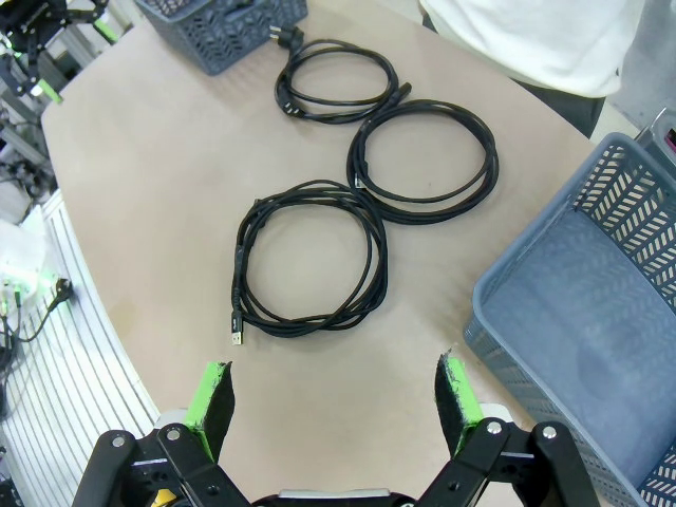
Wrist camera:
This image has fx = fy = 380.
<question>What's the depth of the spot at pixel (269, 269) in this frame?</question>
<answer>Around 0.405 m</answer>
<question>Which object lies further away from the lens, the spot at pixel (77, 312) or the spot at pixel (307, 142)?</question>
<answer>The spot at pixel (77, 312)</answer>
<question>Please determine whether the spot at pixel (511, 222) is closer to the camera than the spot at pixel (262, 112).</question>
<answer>Yes</answer>
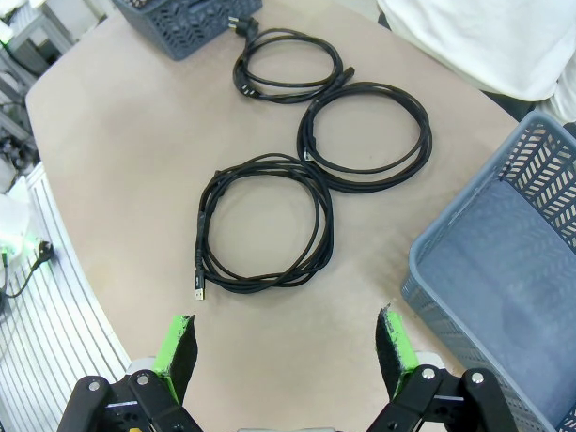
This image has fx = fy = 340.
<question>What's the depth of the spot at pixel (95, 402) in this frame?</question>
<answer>Around 0.073 m</answer>
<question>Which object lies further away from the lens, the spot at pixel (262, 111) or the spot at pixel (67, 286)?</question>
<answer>The spot at pixel (67, 286)</answer>
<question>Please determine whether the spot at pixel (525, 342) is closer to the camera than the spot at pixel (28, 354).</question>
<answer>Yes</answer>
